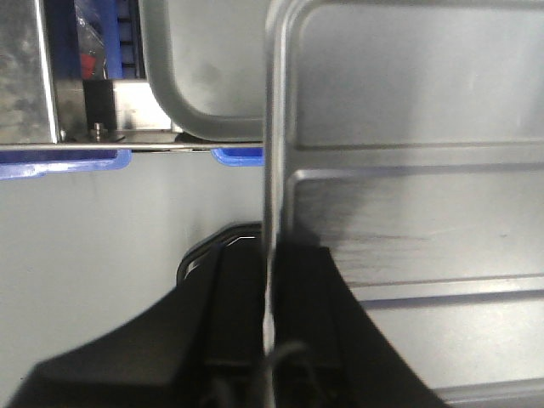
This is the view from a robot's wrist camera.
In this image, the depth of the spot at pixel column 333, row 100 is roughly 12.0 cm.
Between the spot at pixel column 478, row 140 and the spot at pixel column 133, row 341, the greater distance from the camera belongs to the spot at pixel column 478, row 140.
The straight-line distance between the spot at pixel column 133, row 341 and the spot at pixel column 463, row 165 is 11.1 cm.
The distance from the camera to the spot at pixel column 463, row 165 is 13.3 cm.
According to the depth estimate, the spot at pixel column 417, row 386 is 6.3 cm from the camera.
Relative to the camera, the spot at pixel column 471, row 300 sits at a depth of 14.8 cm.
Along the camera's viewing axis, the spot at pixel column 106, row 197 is 95.1 cm out.
